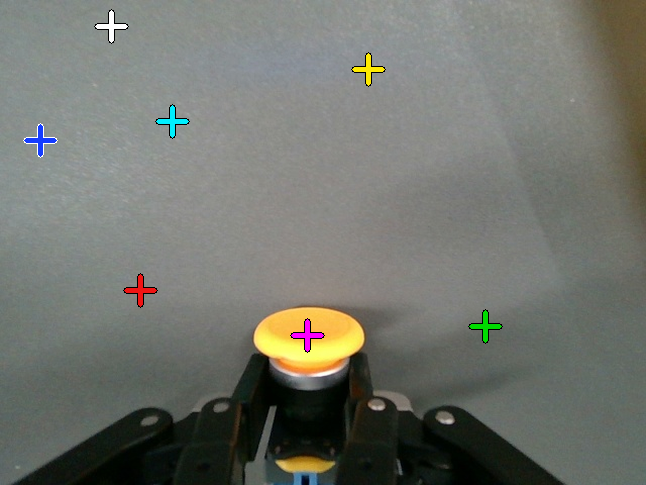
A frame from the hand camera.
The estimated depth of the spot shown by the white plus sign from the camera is 14.4 cm.
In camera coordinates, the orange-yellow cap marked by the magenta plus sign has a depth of 14.0 cm.
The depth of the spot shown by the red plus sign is 16.2 cm.
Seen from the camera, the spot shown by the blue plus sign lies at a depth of 15.2 cm.
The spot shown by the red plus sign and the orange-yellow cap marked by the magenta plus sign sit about 7.5 cm from each other.
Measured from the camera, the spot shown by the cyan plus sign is 15.0 cm away.
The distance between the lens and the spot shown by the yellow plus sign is 14.6 cm.
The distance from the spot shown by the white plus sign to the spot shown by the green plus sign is 18.8 cm.
